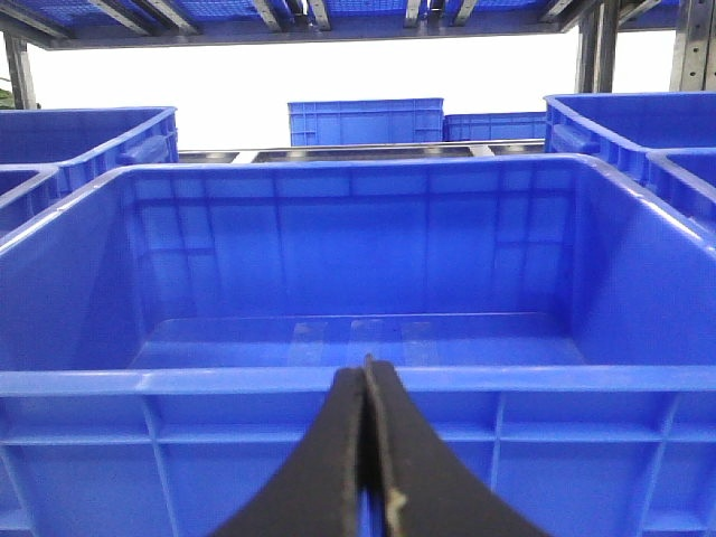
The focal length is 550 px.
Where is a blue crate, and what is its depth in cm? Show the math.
Pixel: (398, 120)
Edges: (290, 124), (442, 120)
Apparent size = √((442 − 290)² + (124 − 120)²) = 152 px
Real size ≈ 42.5 cm
Distance = focal length × real size / apparent size = 550 × 42.5 / 152 = 153.8 cm
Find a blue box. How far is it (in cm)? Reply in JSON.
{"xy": [518, 125], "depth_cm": 186.3}
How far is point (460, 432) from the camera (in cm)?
21.9
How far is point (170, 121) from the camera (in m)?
0.773
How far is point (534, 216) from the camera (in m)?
0.511
